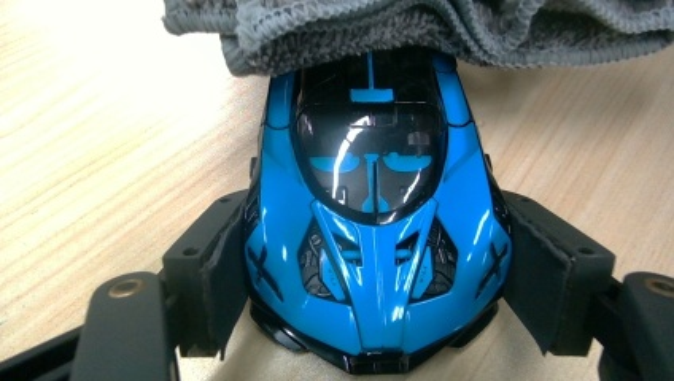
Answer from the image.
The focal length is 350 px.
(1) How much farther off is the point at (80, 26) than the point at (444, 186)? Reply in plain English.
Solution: The gap is 0.080 metres.
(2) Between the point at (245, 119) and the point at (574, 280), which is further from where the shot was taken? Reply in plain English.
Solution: The point at (245, 119).
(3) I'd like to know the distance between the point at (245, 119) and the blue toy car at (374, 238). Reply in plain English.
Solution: It comes to 0.082 metres.
